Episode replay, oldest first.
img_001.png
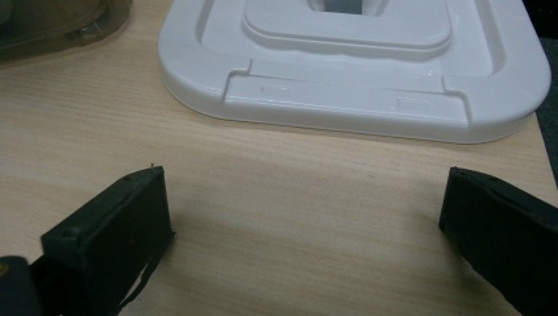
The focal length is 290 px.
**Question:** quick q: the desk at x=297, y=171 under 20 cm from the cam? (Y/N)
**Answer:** Y

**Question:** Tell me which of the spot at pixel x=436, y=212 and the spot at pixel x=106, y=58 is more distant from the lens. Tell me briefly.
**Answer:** The spot at pixel x=106, y=58 is more distant.

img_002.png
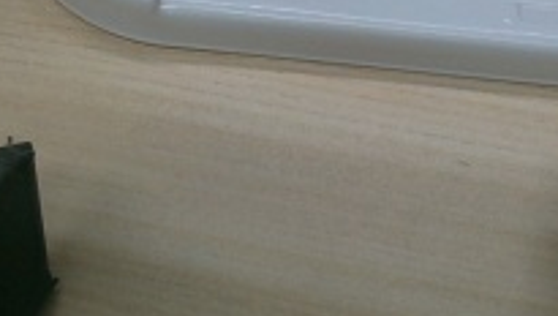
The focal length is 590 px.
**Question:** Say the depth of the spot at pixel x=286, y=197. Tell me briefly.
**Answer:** Maybe 10.1 cm.

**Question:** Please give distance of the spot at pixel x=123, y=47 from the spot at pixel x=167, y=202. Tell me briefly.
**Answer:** Roughly 3.5 cm.

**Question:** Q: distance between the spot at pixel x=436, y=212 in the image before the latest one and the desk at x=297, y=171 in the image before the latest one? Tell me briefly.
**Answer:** Around 5.0 cm, point to point.

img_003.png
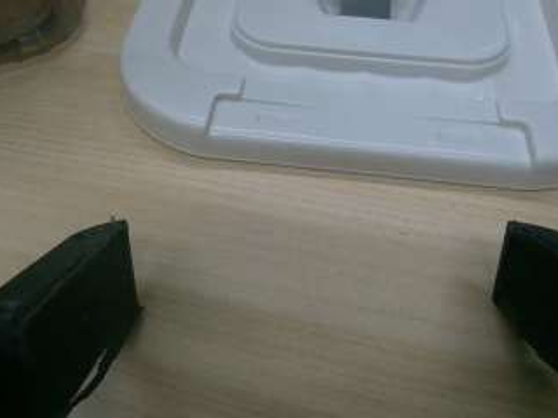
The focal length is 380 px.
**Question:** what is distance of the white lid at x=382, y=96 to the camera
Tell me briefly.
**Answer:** The white lid at x=382, y=96 sits about 12.1 cm away.

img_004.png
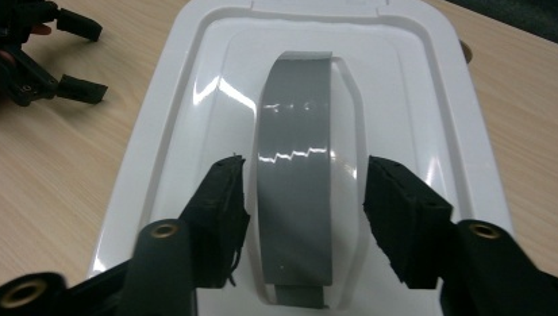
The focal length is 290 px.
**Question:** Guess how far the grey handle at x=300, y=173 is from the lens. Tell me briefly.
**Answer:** Somewhere near 10.9 cm.

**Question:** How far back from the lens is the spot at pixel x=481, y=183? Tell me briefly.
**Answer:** Maybe 13.2 cm.

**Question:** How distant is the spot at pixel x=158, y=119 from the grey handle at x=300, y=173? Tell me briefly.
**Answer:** Estimated: 8.5 cm.

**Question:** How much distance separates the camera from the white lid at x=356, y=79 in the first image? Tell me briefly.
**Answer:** Somewhere near 11.9 cm.

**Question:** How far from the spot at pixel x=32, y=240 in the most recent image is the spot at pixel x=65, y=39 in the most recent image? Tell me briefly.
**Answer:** Roughly 24.5 cm in a straight line.

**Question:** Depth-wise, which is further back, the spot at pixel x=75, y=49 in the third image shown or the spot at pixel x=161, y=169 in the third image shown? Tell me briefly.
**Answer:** It would be the spot at pixel x=75, y=49 in the third image shown.

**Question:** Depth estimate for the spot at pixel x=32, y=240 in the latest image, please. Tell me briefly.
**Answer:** 24.8 cm.

